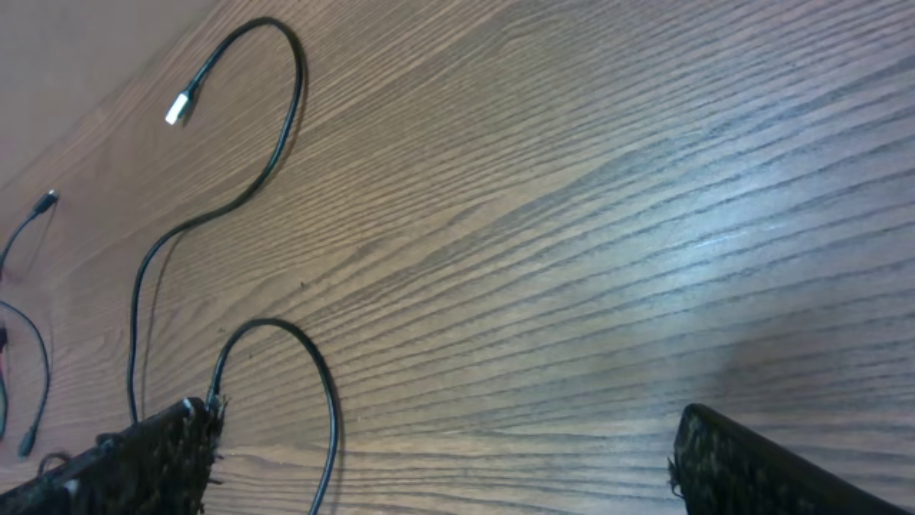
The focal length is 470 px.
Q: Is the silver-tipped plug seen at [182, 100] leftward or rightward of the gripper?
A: left
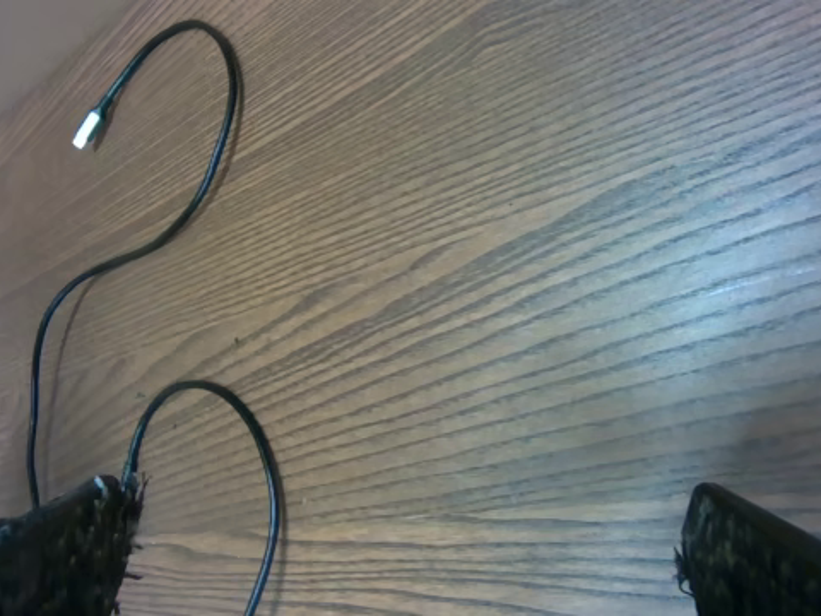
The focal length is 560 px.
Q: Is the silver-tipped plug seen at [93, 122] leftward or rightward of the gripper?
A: left
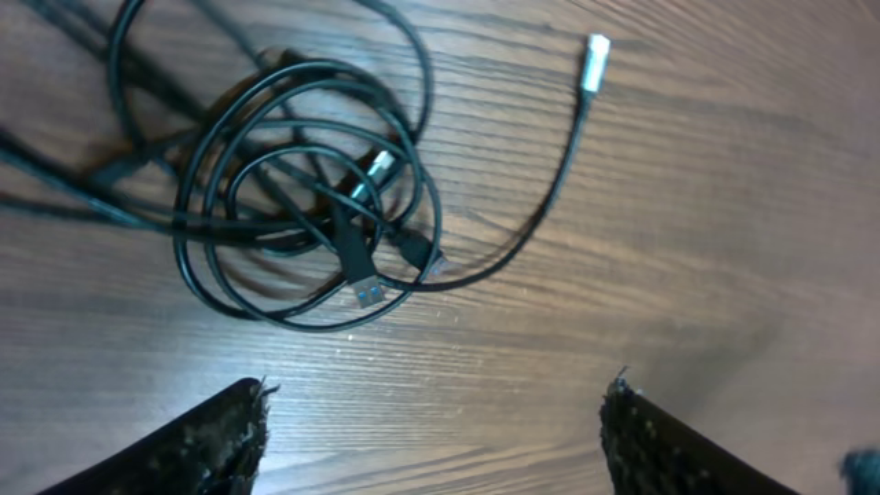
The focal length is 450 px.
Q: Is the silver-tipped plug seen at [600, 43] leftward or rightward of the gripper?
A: right
